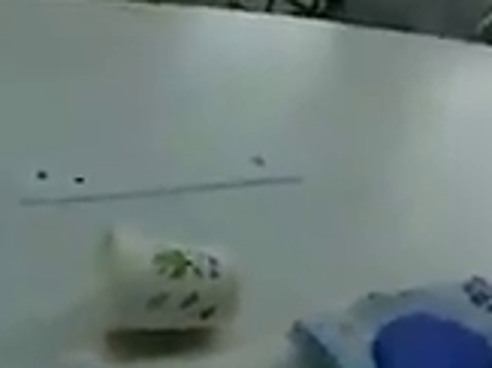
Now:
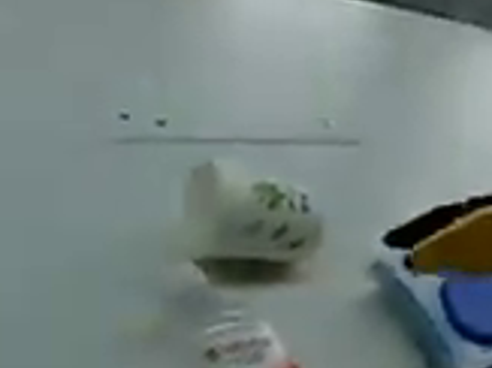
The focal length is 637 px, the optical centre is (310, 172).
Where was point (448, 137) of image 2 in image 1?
[404, 162]
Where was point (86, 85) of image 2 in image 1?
[6, 143]
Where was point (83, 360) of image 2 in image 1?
out of view
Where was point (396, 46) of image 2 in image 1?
[346, 67]
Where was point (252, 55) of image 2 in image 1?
[186, 93]
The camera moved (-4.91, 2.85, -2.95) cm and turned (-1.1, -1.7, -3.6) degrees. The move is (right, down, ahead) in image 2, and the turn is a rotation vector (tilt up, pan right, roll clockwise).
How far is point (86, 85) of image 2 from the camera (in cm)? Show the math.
Same point in image 1: (6, 143)
Lens distortion: too large to triangulate
Depth by eye ~ 58.0 cm
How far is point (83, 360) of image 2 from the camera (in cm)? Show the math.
Same point in image 1: out of view, so can't triangulate
Depth by eye ~ 31.1 cm
